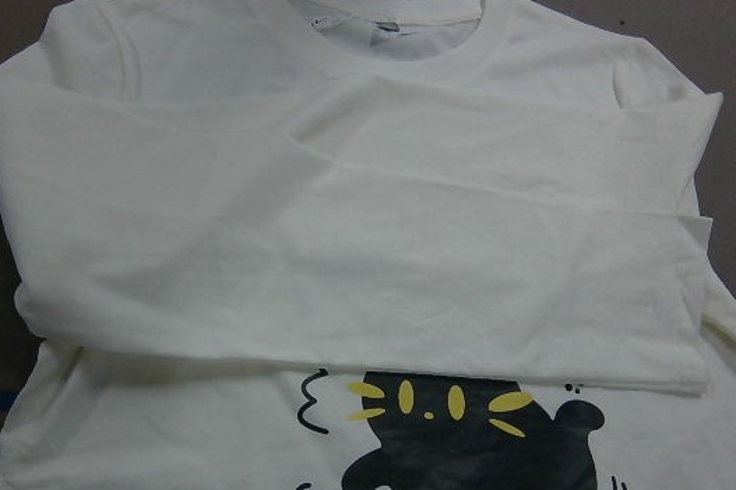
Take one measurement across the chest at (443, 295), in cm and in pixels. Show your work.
True span ≈ 45.3 cm
Endpoints: (17, 295), (732, 295)
Span in pixels = 732 - 17 = 715 px
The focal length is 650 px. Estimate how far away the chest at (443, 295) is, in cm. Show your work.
Depth = focal length × true span / span in pixels = 650 × 45.3 / 715 = 41.2 cm
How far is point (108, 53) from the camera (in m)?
0.404
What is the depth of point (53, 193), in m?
0.364
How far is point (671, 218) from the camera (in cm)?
46.4
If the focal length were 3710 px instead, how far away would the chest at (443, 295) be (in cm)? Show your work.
Depth = focal length × true span / span in pixels = 3710 × 45.3 / 715 = 235.1 cm
